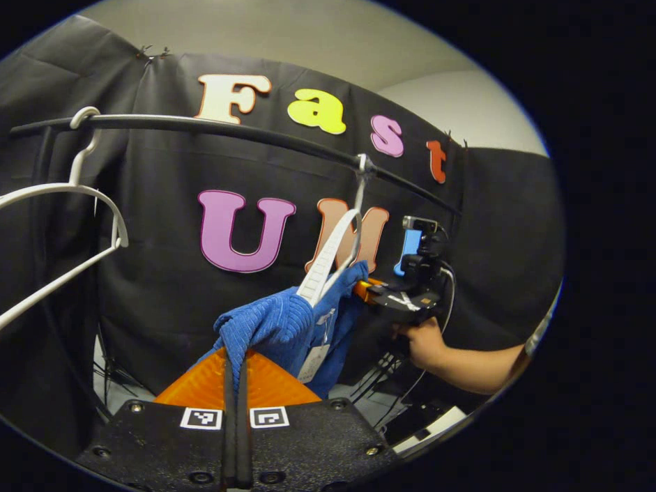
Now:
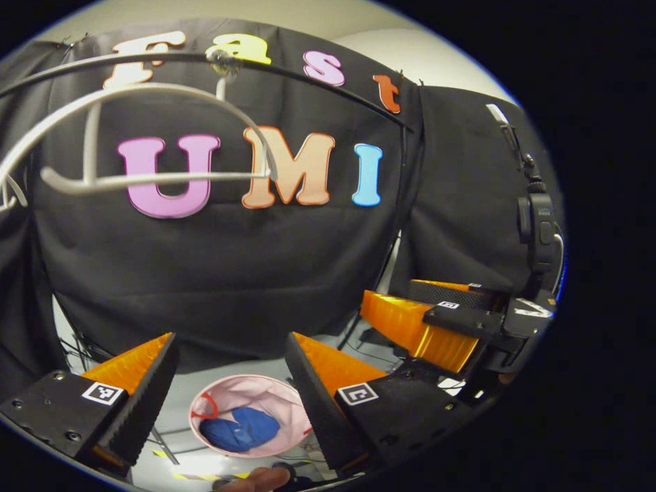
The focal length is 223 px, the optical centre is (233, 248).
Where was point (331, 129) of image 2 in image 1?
[387, 204]
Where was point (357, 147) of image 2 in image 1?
[405, 220]
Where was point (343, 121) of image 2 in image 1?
[398, 195]
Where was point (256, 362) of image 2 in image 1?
hidden
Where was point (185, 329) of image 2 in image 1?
hidden
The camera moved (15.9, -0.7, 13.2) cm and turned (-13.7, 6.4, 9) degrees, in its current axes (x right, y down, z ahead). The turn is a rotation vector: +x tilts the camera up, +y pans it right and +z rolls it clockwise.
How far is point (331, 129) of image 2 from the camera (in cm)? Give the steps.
Same point in image 1: (387, 204)
Lens distortion: too large to triangulate
Depth ≈ 57.7 cm
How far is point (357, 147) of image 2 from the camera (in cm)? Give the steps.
Same point in image 1: (405, 220)
Lens distortion: too large to triangulate
Depth ≈ 60.9 cm
